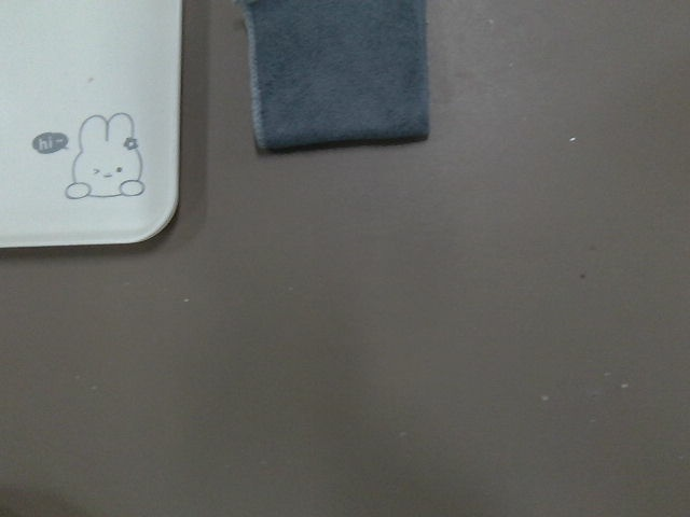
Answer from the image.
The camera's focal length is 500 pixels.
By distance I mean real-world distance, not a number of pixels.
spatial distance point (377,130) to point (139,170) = 17.4cm.
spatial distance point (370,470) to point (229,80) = 29.3cm.
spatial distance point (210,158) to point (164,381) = 16.2cm.
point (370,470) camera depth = 33.0cm.
